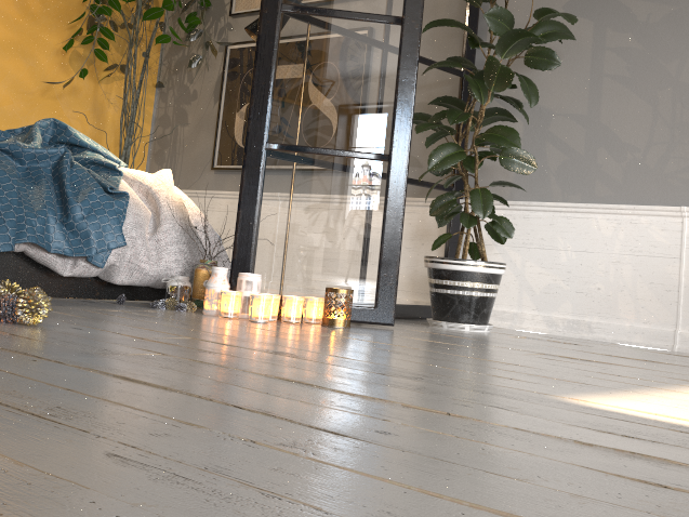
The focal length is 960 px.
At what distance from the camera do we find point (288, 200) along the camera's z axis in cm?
374

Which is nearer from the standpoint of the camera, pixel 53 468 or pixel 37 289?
pixel 53 468

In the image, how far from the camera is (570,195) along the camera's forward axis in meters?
4.31

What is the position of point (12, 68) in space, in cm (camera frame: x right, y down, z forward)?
(-198, -114, 582)

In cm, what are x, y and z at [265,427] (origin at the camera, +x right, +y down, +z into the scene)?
(-11, 24, 143)

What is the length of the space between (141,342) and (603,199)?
2.43 metres

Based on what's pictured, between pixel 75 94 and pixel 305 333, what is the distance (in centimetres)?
359

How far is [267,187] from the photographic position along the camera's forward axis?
3.74m

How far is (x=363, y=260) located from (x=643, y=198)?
4.21 ft

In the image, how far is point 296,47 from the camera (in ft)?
12.3

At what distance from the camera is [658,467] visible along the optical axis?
4.45ft

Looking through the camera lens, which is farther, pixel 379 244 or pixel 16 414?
pixel 379 244

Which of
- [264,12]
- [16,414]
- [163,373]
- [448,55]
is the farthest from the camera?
[448,55]

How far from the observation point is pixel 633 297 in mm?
4066

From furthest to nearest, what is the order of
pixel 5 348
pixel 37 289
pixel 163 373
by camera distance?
pixel 37 289 → pixel 5 348 → pixel 163 373

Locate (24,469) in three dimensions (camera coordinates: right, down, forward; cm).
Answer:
(-33, 22, 107)

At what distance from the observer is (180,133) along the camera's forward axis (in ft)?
20.9

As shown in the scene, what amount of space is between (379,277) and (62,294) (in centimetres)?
121

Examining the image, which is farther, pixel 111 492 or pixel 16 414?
pixel 16 414

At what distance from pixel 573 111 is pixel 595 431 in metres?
2.91

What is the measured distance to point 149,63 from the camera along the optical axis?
650 cm

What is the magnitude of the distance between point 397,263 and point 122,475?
2.69 metres

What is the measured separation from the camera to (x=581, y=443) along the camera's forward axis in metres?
1.50
